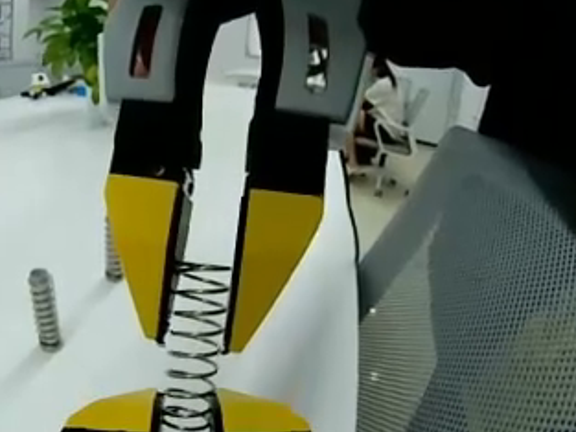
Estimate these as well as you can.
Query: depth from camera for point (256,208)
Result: It's 10.2 centimeters away.
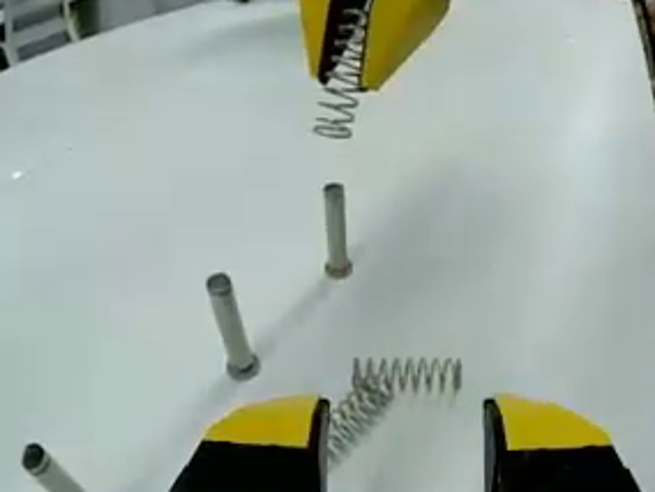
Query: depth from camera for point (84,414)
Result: It's 22.1 centimeters away.
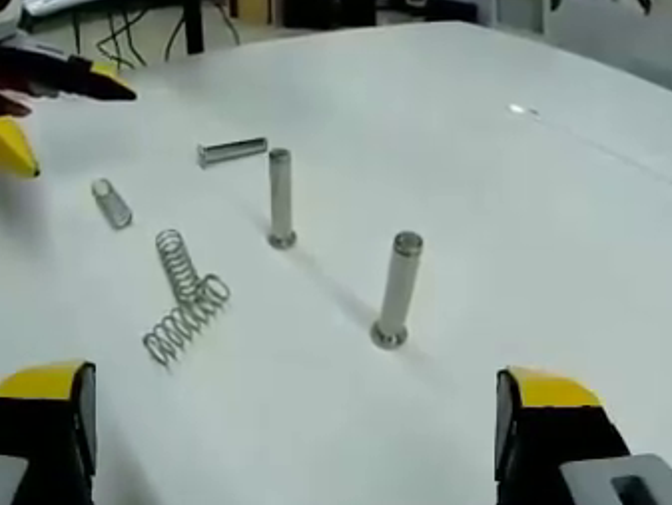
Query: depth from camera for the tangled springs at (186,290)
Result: It's 21.5 centimeters away.
